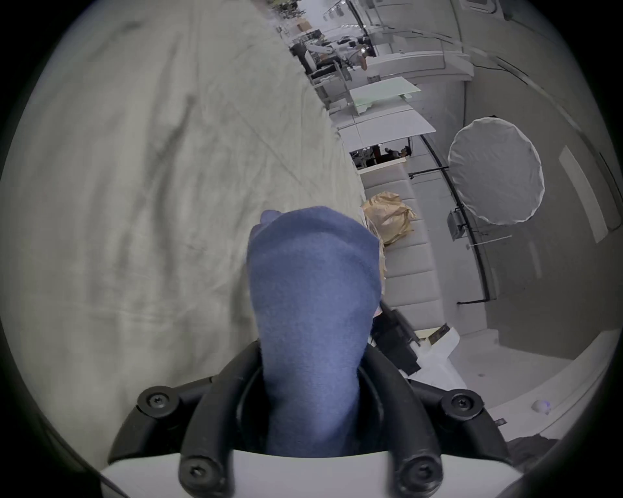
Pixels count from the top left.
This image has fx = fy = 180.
**Need depth of pixel (451, 291) from the camera.**
540.1 centimetres

**Depth estimate for pixel (446, 153), please.**
578.9 centimetres

**Give me the direct distance from pixel (446, 153) to pixel (224, 334).**
910.1 centimetres

